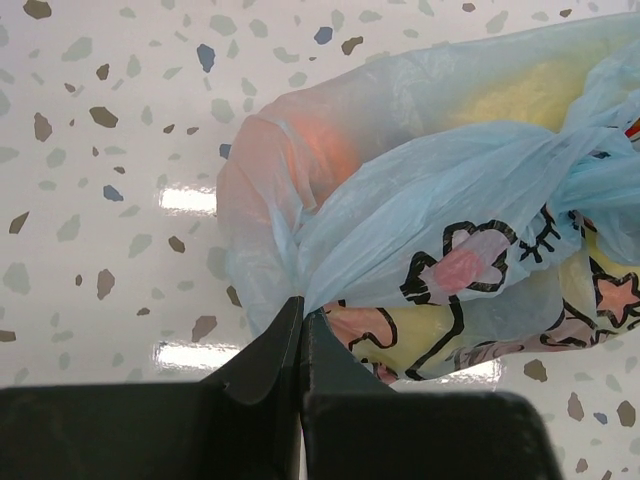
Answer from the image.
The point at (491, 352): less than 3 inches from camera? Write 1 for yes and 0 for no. 0
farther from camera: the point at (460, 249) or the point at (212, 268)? point at (212, 268)
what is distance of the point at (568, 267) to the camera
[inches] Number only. 7.4
